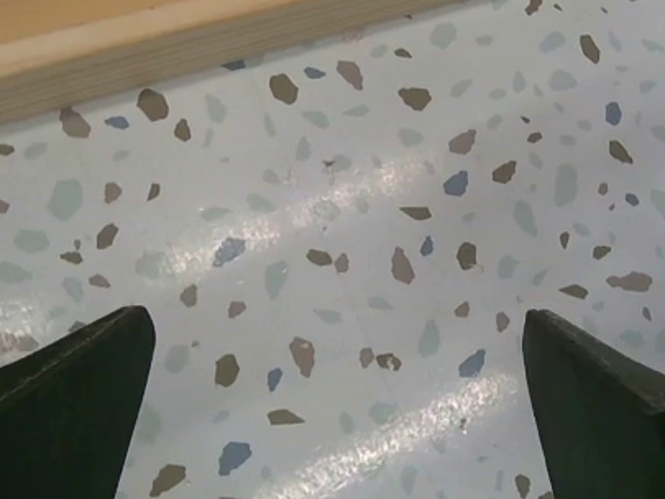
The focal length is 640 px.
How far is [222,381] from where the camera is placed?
0.329m

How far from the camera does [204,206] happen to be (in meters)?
0.341

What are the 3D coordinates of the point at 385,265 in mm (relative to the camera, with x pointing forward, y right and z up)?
(353, 29, -8)

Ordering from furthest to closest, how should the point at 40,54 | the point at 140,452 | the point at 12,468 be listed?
the point at 140,452 → the point at 40,54 → the point at 12,468

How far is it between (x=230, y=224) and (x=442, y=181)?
12.3 centimetres

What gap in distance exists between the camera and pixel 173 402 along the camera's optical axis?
323 mm

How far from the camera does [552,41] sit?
39.7 centimetres

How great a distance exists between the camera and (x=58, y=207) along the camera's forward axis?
12.92 inches

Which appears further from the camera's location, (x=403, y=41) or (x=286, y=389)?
(x=403, y=41)

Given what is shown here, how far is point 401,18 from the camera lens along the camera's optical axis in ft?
1.246

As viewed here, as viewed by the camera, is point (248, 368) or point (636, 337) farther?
point (636, 337)

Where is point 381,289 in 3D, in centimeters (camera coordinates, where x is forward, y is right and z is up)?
(35.1, 2.7, -2.2)

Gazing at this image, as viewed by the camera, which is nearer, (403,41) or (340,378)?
(340,378)

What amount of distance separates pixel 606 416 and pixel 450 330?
0.849 feet

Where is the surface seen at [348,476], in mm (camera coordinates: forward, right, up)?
(332, 9, -116)

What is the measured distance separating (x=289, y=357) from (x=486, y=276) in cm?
12.0

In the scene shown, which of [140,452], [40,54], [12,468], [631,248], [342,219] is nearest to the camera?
[12,468]

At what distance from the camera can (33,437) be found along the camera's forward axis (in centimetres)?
9.9

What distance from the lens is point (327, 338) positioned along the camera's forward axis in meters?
0.341

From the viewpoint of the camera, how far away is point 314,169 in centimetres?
35.5

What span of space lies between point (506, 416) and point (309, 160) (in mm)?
178

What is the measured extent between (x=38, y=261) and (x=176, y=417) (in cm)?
10.2

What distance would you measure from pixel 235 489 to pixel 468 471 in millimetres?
122
